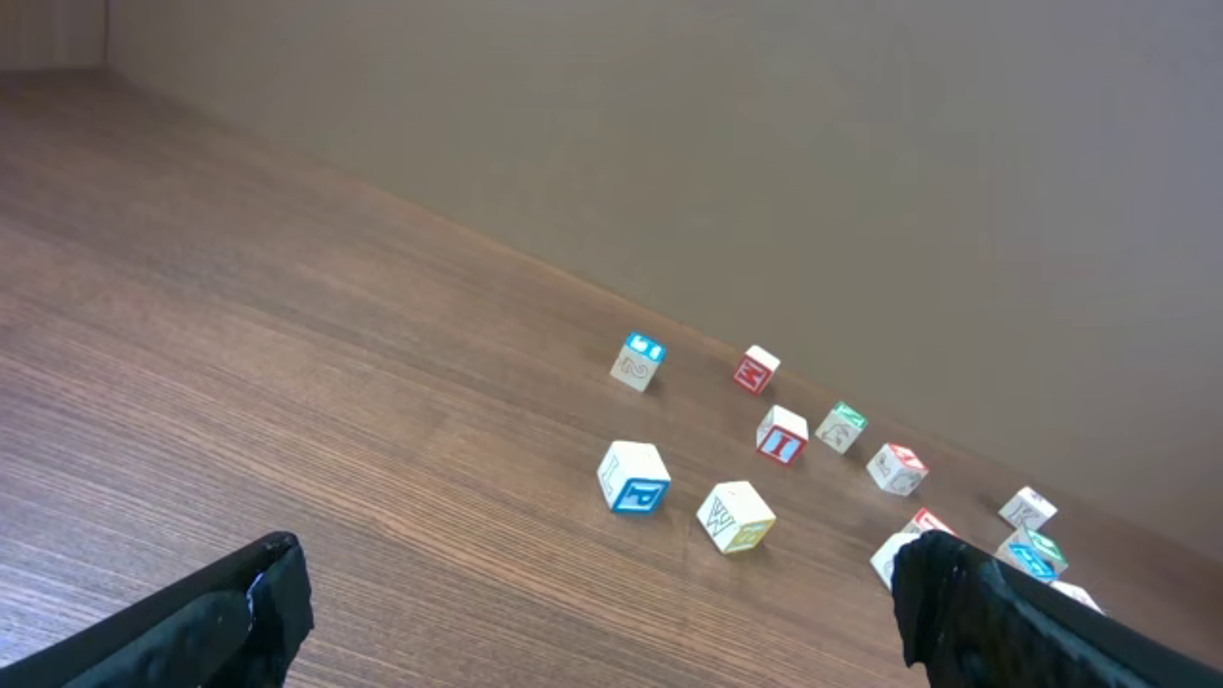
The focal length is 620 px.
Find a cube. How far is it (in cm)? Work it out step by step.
Pixel: (736, 516)
Endpoints: (713, 490), (756, 544)
Span in pixels = sqrt((756 - 713)**2 + (544 - 490)**2) = 69 px
True span ~ 4.4 cm
Depth = focal length * true span / span in pixels = 620 * 4.4 / 69 = 39.5 cm
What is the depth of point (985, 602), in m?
0.08
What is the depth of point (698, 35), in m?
0.52
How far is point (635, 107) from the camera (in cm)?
54.8
